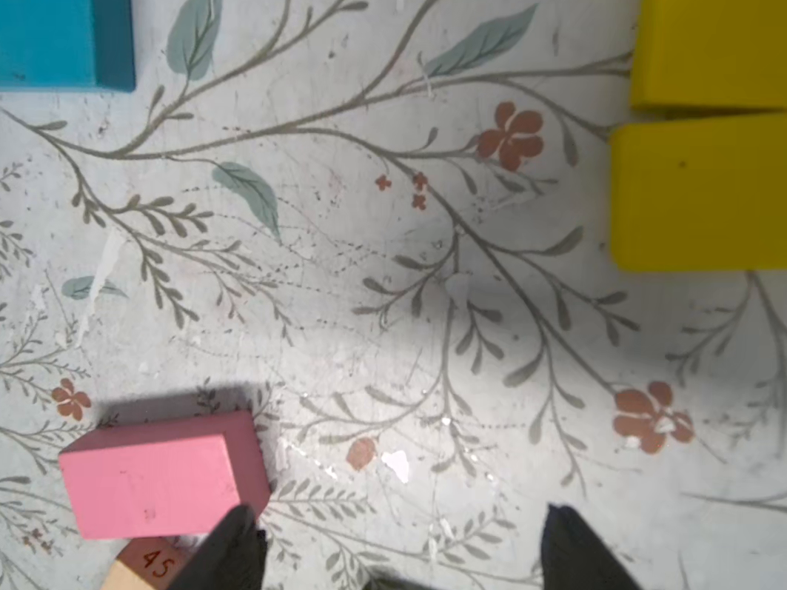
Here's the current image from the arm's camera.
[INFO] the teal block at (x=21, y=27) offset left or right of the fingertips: 105 mm to the left.
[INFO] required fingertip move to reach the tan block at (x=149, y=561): 85 mm to the left / 69 mm down / 39 mm forward.
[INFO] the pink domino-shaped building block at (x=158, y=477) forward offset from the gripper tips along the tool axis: 41 mm.
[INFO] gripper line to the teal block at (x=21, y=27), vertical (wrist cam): 78 mm up.
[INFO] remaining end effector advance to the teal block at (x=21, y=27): 81 mm.
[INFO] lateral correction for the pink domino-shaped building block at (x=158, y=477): Left.
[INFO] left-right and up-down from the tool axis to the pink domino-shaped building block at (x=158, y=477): 74 mm to the left / 35 mm down.
